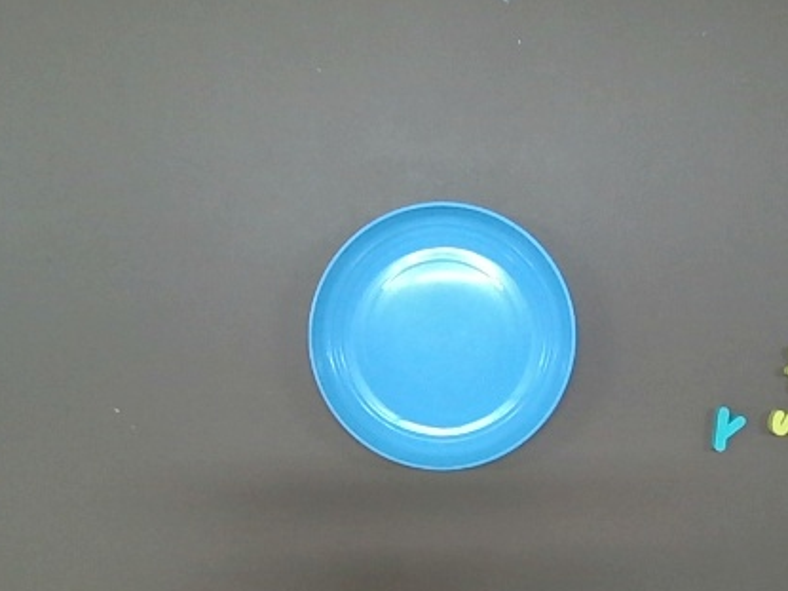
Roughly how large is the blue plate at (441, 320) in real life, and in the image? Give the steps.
Real size ≈ 19.8 cm
Edges: (442, 204), (442, 470)
Size in the image = 470 − 204 = 266 px
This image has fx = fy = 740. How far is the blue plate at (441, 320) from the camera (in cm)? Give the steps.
Depth = focal length × real size ÷ size in the image = 740 × 19.8 ÷ 266 = 55.1 cm
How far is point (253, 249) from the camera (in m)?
0.56
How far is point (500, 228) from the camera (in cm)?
53.9
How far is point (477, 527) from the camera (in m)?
0.59
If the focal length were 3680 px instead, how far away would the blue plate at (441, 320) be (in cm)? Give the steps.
Depth = focal length × real size ÷ size in the image = 3680 × 19.8 ÷ 266 = 273.9 cm
